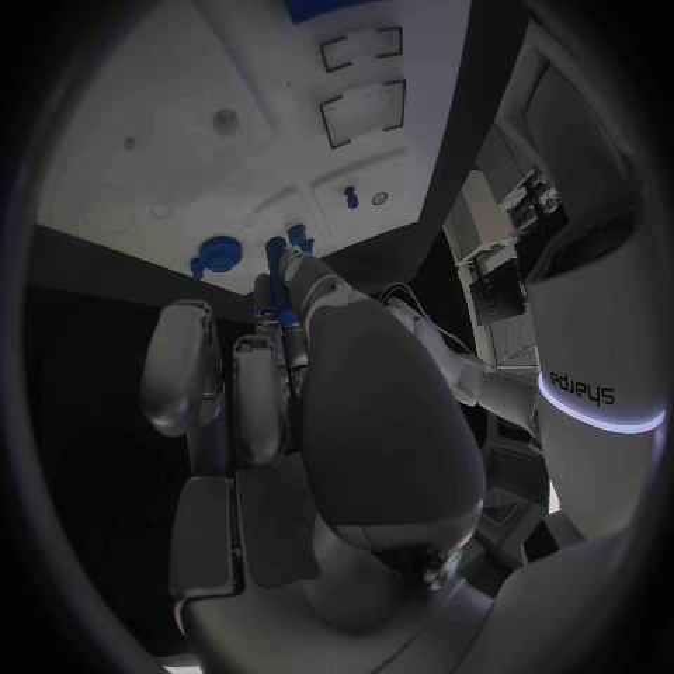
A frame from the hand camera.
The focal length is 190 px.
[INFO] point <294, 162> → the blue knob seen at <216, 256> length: 0.14 m
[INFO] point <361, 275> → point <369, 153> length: 0.35 m
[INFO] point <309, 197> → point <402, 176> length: 0.12 m
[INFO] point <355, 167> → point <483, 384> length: 0.52 m
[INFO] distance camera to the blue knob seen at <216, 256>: 0.21 m
